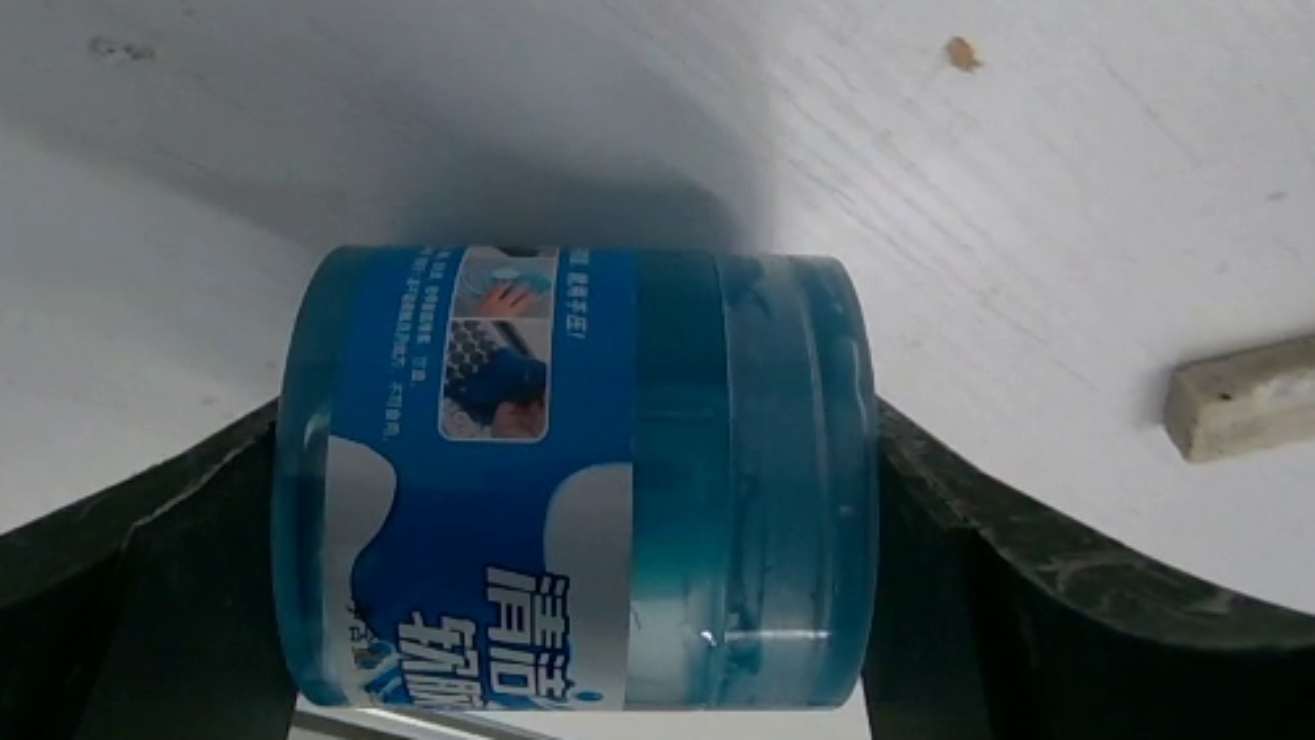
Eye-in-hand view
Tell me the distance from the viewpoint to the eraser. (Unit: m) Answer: I'd say 0.199 meters.
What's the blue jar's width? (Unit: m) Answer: It's about 0.068 meters across.
